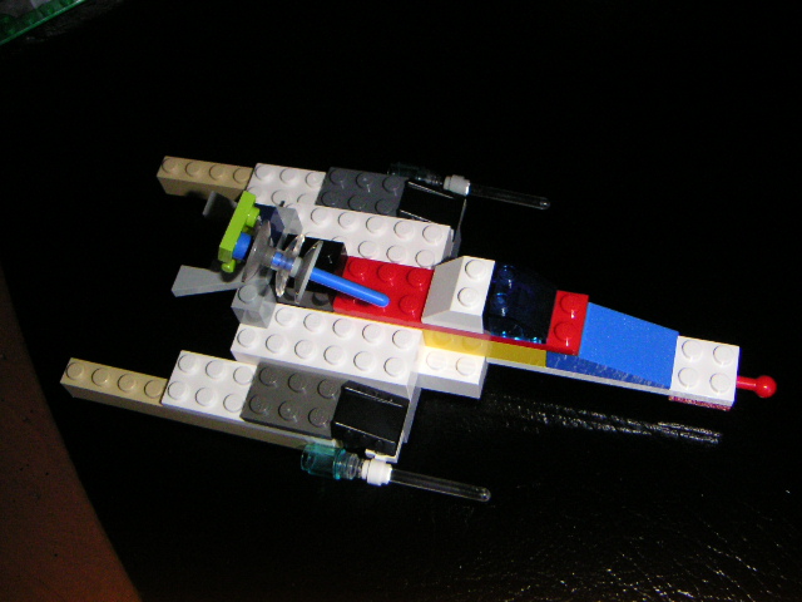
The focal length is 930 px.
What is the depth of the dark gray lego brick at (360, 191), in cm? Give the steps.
Edge pixels: (322, 184), (402, 196)
Real span ≈ 2.3 cm
Span in the image = √((402 − 322)² + (196 − 184)²) = 81 px
Distance = focal length × real span ÷ span in the image = 930 × 2.3 ÷ 81 = 26.4 cm
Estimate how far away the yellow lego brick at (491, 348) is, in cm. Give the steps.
Edge pixels: (423, 337), (546, 360)
Real span ≈ 3.3 cm
Span in the image = √((546 − 423)² + (360 − 337)²) = 125 px
Distance = focal length × real span ÷ span in the image = 930 × 3.3 ÷ 125 = 24.6 cm
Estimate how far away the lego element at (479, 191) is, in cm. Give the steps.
Edge pixels: (389, 169), (548, 208)
Real span ≈ 4.8 cm
Span in the image = √((548 − 389)² + (208 − 169)²) = 164 px
Distance = focal length × real span ÷ span in the image = 930 × 4.8 ÷ 164 = 27.2 cm
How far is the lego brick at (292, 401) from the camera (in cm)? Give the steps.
Edge pixels: (248, 390), (335, 410)
Real span ≈ 2.3 cm
Span in the image = √((335 − 248)² + (410 − 390)²) = 89 px
Distance = focal length × real span ÷ span in the image = 930 × 2.3 ÷ 89 = 24.0 cm
